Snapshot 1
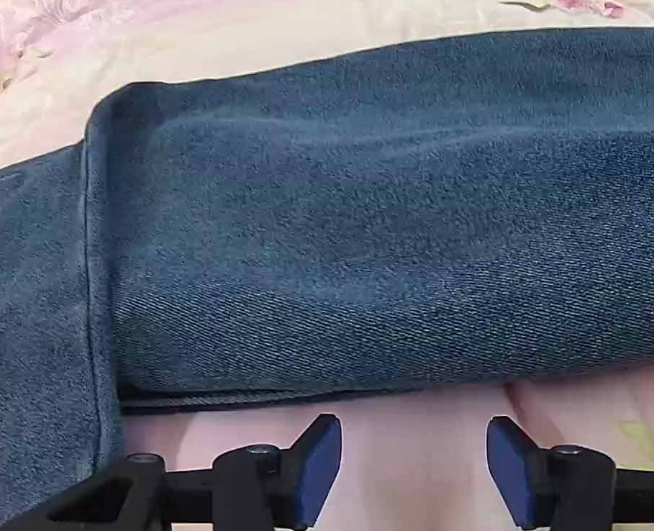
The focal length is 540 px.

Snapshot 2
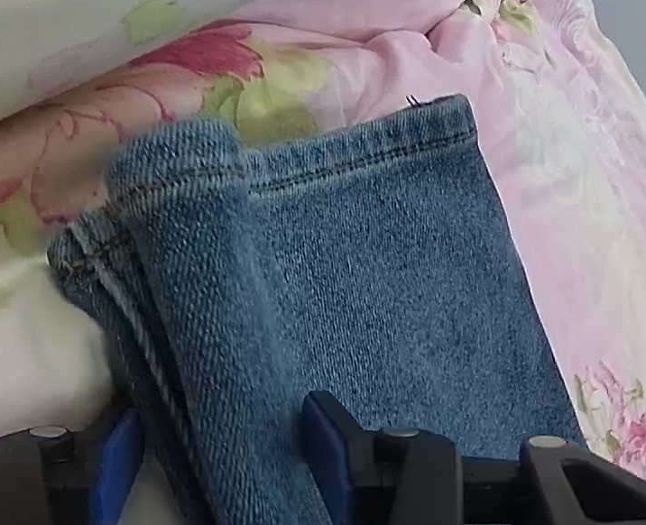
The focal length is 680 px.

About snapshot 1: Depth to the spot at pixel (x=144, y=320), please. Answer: 189 millimeters.
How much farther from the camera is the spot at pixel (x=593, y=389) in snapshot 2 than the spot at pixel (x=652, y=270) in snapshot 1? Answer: 220 millimeters.
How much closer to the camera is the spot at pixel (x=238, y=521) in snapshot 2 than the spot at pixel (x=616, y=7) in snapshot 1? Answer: 216 millimeters.
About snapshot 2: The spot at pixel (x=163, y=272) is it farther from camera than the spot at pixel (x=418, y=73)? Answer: No.
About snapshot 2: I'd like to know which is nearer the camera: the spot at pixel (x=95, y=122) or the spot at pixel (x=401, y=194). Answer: The spot at pixel (x=95, y=122).
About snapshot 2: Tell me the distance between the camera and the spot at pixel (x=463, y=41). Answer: 375 millimeters.
